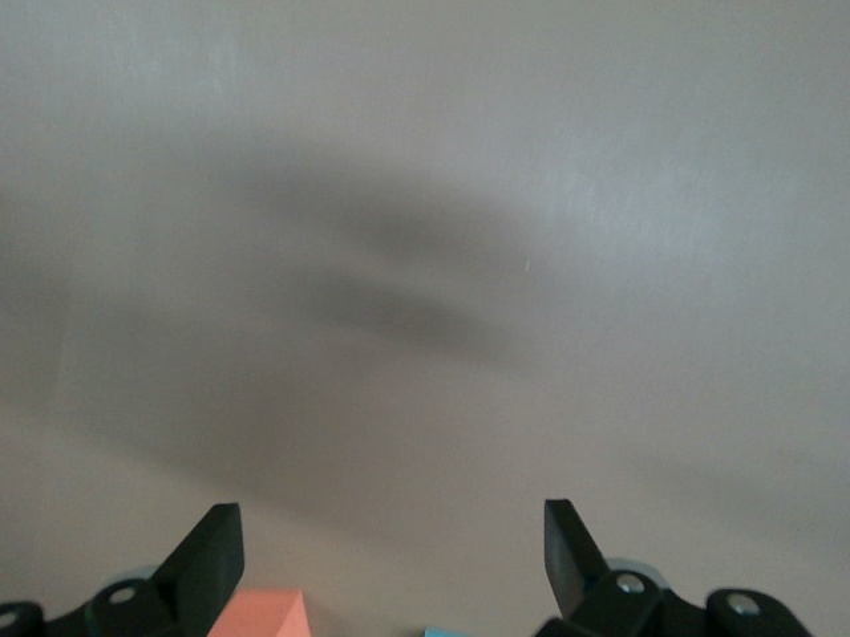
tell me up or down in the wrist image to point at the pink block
Down
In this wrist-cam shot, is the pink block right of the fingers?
No
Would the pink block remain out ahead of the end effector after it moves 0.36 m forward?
No
